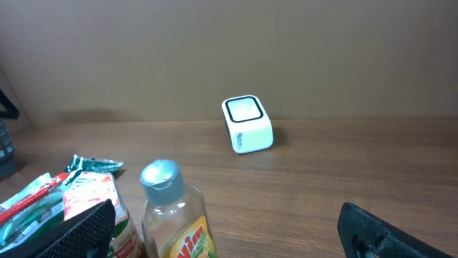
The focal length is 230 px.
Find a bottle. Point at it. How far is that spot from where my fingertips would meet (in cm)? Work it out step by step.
Where the fingertips would meet: at (226, 213), depth ≈ 9.5 cm
Bottle: at (177, 233), depth ≈ 18.6 cm
Forward = object depth − fingertip depth = 18.6 − 9.5 = 9.1 cm
Right of the fingertips ≈ -4.0 cm
Down from the fingertips ≈ 4.9 cm
Total distance = √(forward² + right² + down²) = √(9.1² + (-4.0)² + 4.9²) = 11.1 cm
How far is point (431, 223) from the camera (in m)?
0.288
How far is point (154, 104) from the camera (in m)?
0.723
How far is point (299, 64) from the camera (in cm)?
55.4
